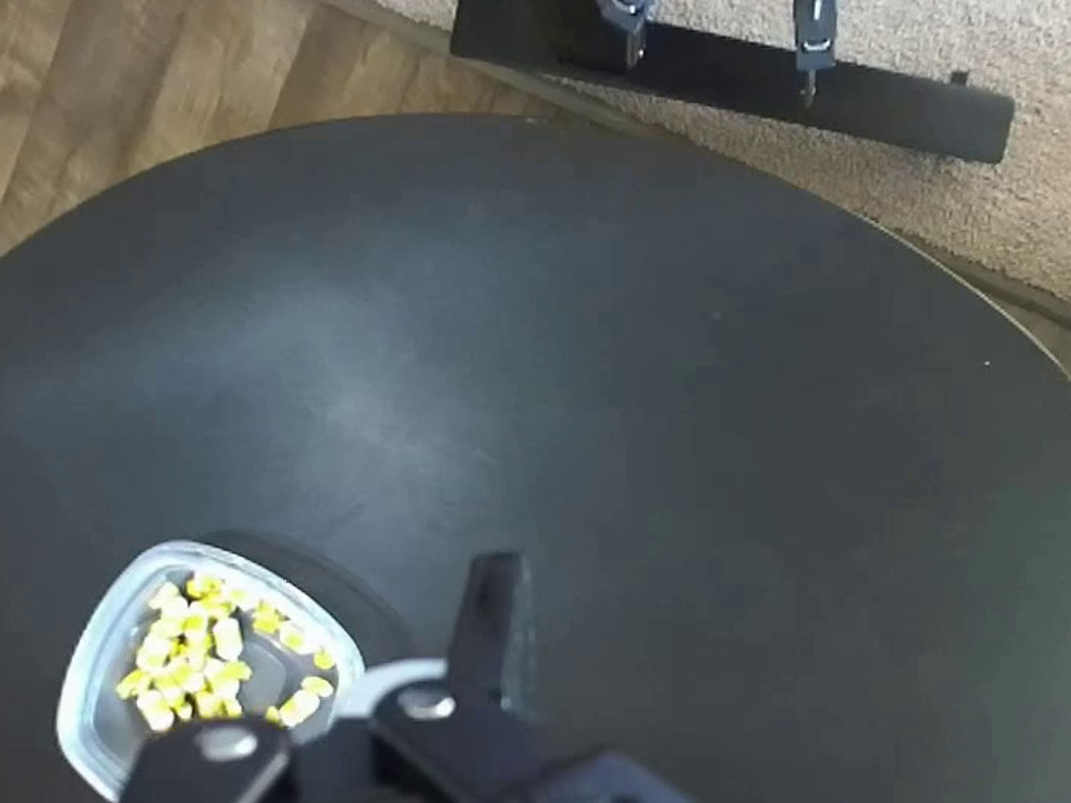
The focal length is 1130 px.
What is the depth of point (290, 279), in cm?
73.9
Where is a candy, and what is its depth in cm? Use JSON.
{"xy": [194, 649], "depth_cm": 74.6}
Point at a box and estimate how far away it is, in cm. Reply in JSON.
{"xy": [85, 706], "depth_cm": 74.5}
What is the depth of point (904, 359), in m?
0.69
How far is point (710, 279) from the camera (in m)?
0.70
